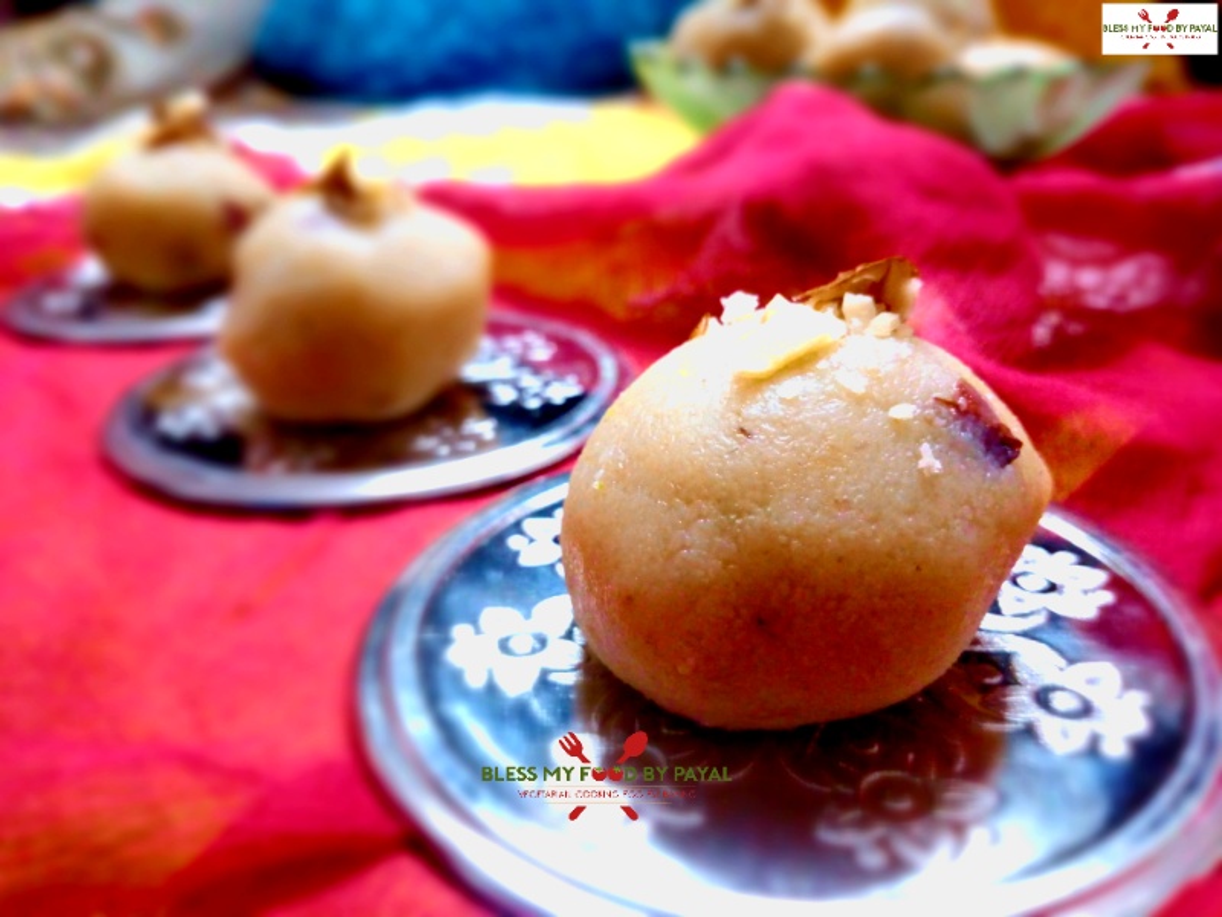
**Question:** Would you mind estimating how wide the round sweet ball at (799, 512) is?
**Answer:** Around 0.048m

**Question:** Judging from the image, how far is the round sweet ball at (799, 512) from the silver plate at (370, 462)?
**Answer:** Around 0.141m

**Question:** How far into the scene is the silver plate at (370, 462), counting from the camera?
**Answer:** Around 0.302m

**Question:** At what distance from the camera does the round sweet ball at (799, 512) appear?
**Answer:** Around 0.175m

